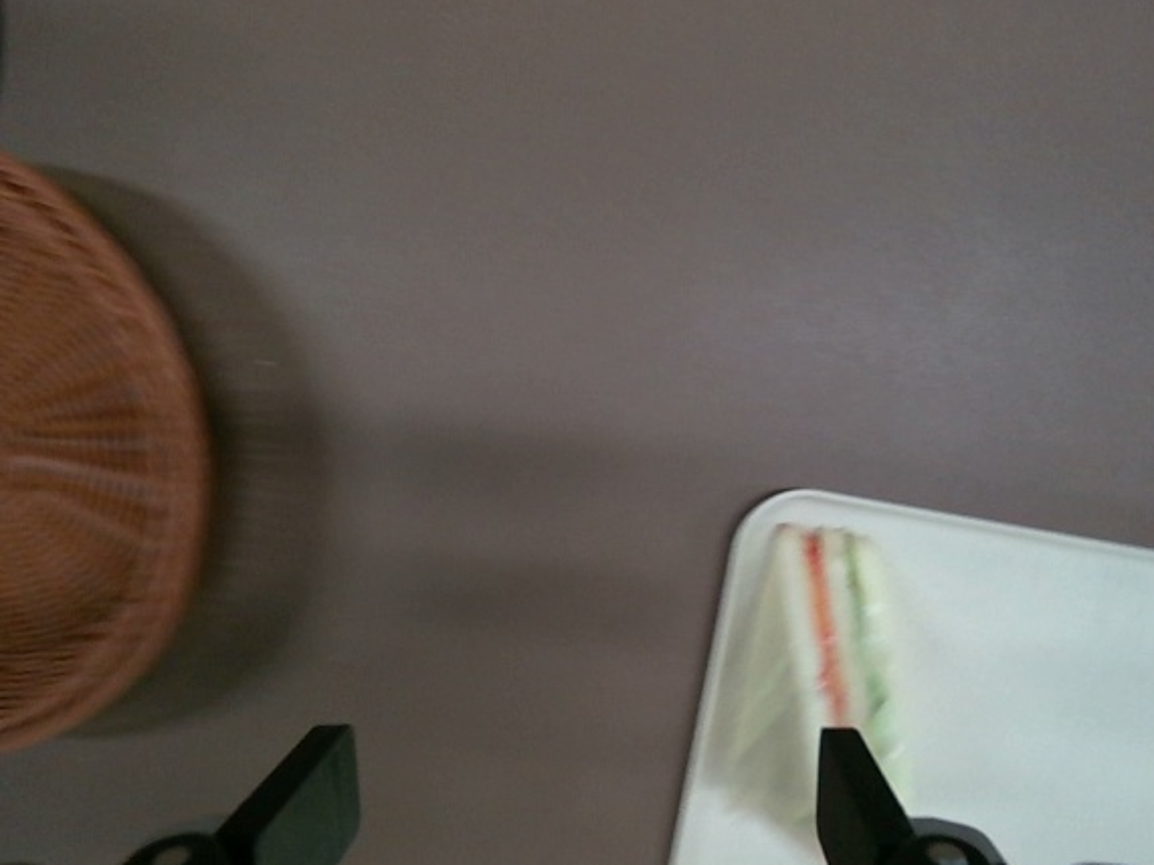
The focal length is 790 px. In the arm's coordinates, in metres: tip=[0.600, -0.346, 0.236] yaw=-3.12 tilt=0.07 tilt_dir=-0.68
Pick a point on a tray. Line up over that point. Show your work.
Tray: at (1094, 738)
Where the gripper would land: (652, 533)
Error right in the image ≈ 0.226 m
Error up in the image ≈ -0.108 m
Image right, in the arm's axes = (cos(yaw), sin(yaw)) = (cos(-3.12), sin(-3.12)) = (-1.000, -0.022)
Image up, in the arm's axes = (-sin(yaw), cos(yaw)) = (0.022, -1.000)
Move = error right * image right + error up * image up = 0.226 * (-1.000, -0.022) + (-0.108) * (0.022, -1.000) = (-0.228, 0.103) m
Target = tip + move = (0.600, -0.346) + (-0.228, 0.103) = (0.372, -0.243) m
Distance to move = sqrt((-0.228)^2 + 0.103^2) = 0.250 m
Lined up already (within 0.02 m)? 0.250 >= 0.02, so no
